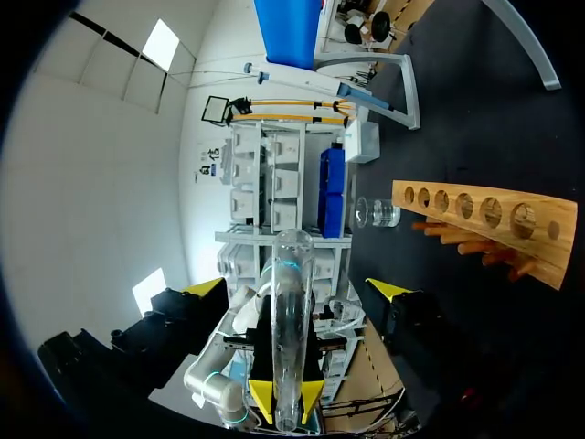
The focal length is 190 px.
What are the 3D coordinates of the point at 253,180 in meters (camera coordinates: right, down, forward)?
(-0.413, -0.318, 1.821)

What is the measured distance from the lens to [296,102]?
1764 millimetres

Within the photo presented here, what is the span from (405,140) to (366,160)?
7.95 inches

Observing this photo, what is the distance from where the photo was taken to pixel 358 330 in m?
2.271

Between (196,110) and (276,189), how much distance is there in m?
1.775

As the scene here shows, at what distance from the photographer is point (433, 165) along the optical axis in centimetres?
24.5

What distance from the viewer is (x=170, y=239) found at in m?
2.192

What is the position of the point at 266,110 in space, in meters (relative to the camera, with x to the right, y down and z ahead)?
(-0.365, -1.264, 2.105)

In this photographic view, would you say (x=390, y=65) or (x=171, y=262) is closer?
(x=390, y=65)

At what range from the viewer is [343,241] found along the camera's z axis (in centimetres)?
188.6

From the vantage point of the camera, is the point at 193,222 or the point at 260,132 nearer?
the point at 260,132

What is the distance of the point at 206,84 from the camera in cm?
208.2

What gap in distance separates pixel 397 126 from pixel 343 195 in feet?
4.661

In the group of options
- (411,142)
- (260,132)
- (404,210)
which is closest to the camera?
(411,142)

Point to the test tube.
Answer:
(287, 328)

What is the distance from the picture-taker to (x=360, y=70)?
198.1cm

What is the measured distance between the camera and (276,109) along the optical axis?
2102mm

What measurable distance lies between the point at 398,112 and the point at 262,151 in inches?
71.95
